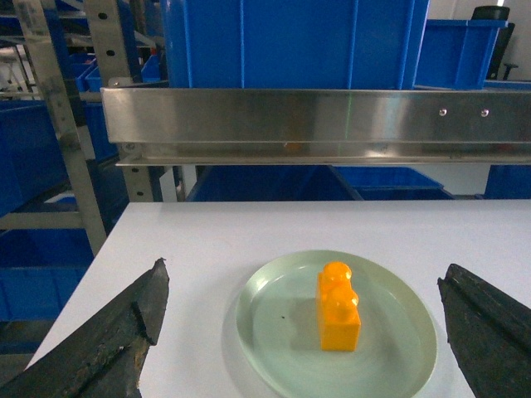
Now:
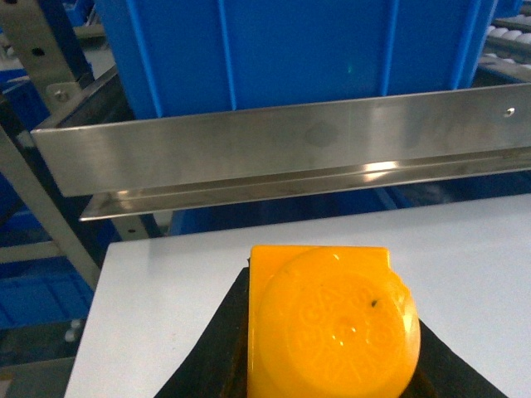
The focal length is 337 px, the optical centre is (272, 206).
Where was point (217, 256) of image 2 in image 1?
[216, 216]
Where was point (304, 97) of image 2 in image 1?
[293, 84]
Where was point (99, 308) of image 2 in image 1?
[116, 239]
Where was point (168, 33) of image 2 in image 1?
[206, 30]
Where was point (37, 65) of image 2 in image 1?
[108, 61]
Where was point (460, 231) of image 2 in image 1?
[417, 217]
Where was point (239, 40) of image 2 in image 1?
[251, 39]
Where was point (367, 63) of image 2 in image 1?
[337, 64]
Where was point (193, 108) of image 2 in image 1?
[215, 83]
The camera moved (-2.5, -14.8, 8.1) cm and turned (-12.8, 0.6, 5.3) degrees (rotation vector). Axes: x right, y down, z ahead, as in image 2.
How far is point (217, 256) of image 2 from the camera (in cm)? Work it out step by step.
Same point in image 1: (216, 216)
Lens distortion: small
Without the rotation = (216, 216) rotated by (12.8, -0.6, -5.3) degrees = (209, 145)
Disparity in y = 145 - 256 = -111 px
Pixels from centre = 145 - 206 = -61 px
Depth = (focal length · move down - pixels from centre · move ahead) / disparity = (337 · (-14.8) - (-61) · 8.1) / (-111) = (-4987.6 - (-494.1)) / (-111) = -4493.5 / (-111) = 40.5 cm
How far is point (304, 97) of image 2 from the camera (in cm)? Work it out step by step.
Same point in image 1: (293, 84)
Lens distortion: small
Without the rotation = (293, 84) rotated by (12.8, -0.6, -5.3) degrees = (275, -12)
Disparity in y = -12 - 97 = -109 px
Pixels from centre = -12 - 206 = -218 px
Depth = (focal length · move down - pixels from centre · move ahead) / disparity = (337 · (-14.8) - (-218) · 8.1) / (-109) = (-4987.6 - (-1765.8)) / (-109) = -3221.8 / (-109) = 29.6 cm
